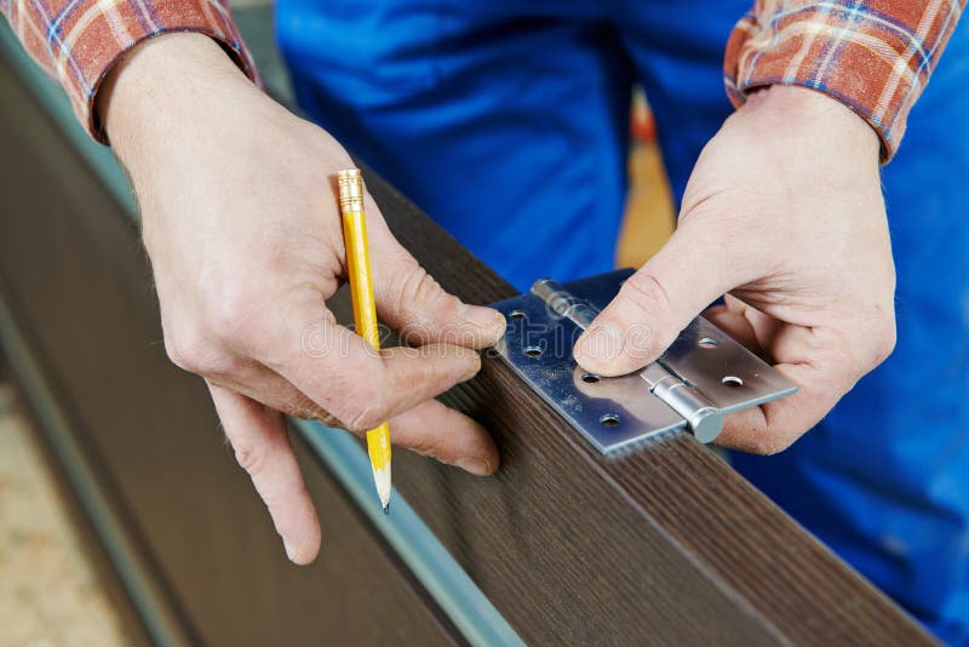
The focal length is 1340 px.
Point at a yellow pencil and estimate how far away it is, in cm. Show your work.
Location: (363, 309)
Endpoints: (349, 171), (385, 513)
Size in the image = sqrt((385 - 349)^2 + (513 - 171)^2) = 344 px
Physical size ≈ 11.5 cm
Distance = focal length * physical size / size in the image = 1340 * 11.5 / 344 = 44.8 cm
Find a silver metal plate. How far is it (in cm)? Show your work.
Location: (629, 393)
Endpoints: (496, 347), (793, 390)
Size in the image = sqrt((793 - 496)^2 + (390 - 347)^2) = 300 px
Physical size ≈ 10.0 cm
Distance = focal length * physical size / size in the image = 1340 * 10.0 / 300 = 44.7 cm
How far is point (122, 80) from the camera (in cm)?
48.7
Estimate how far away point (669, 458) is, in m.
0.404
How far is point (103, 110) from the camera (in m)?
0.501
